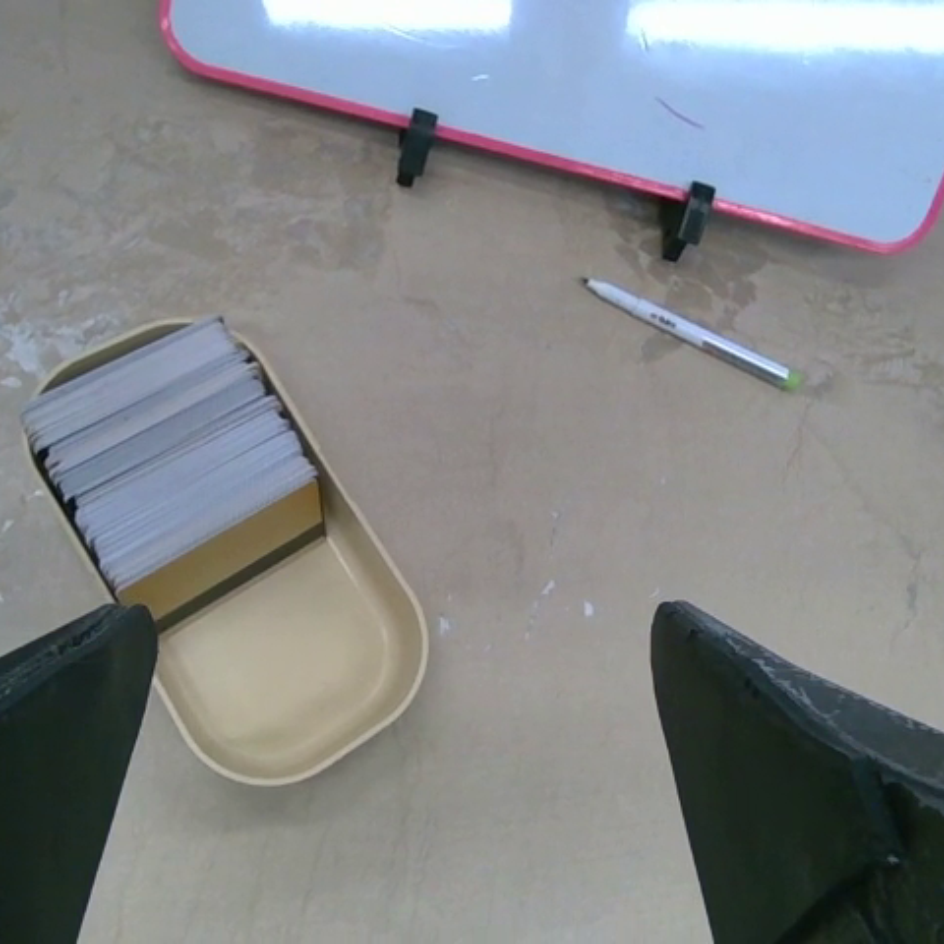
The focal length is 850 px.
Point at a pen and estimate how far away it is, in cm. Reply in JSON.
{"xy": [787, 378], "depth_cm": 46.0}
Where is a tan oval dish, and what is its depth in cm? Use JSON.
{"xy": [294, 663], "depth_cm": 36.0}
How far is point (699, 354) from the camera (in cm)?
46.1
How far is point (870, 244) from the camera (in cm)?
45.7
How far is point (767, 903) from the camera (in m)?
0.096
